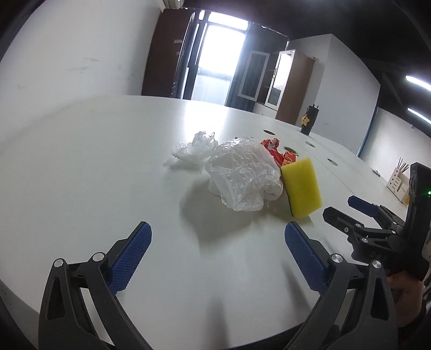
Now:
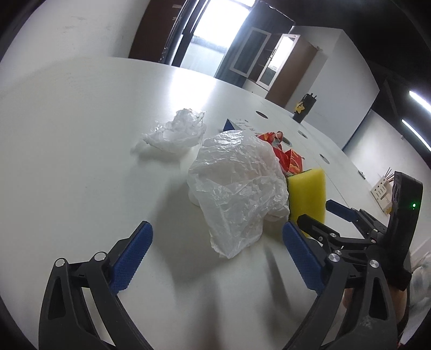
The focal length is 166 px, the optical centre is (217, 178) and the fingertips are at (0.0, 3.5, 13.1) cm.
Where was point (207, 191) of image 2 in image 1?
[217, 170]
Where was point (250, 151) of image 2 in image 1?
[244, 147]
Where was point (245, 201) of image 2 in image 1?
[242, 176]
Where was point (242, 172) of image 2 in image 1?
[239, 160]
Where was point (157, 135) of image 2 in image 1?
[182, 150]
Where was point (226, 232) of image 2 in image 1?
[231, 194]
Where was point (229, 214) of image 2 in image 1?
[232, 183]
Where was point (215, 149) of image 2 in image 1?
[221, 149]
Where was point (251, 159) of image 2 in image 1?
[245, 152]
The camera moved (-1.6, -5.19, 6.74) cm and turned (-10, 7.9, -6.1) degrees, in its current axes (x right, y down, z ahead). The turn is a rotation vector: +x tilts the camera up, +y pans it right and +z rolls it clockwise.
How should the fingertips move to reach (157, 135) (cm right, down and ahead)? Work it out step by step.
In image 1: (182, 150)
Lens distortion: too large to triangulate
Estimated depth: about 19.9 cm
Right of the camera: about -7.8 cm
Down from the camera: about -5.7 cm
From the fingertips = (right, down, depth) - fingertips = (-7.8, -5.7, 19.9) - (0.0, 3.5, 13.1) = (-7.8, -9.2, 6.8) cm
Between the fingers? no
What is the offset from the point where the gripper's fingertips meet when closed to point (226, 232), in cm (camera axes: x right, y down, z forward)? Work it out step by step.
In image 1: (231, 194)
Lens distortion: small
Corrected for the turn = (231, 194) rotated by (10, -7.9, 6.1) degrees = (208, 165)
Disparity in y = 165 - 232 = -67 px
Pixels from centre = 165 - 178 = -13 px
Depth = (focal length * move down - pixels from centre * move ahead) / disparity = (166 * (-5.19) - (-13) * 6.74) / (-67) = (-861.54 - (-87.62)) / (-67) = -773.92 / (-67) = 11.6 cm
Right of the camera = (x - centre x) * depth / focal length = (226 - 217) * 11.6 / 166 = 0.6 cm
Down from the camera = (y - centre y) * depth / focal length = (232 - 178) * 11.6 / 166 = 3.8 cm
From the fingertips = (right, down, depth) - fingertips = (0.6, 3.8, 11.6) - (0.0, 3.5, 13.1) = (0.6, 0.3, -1.5) cm
Between the fingers? yes
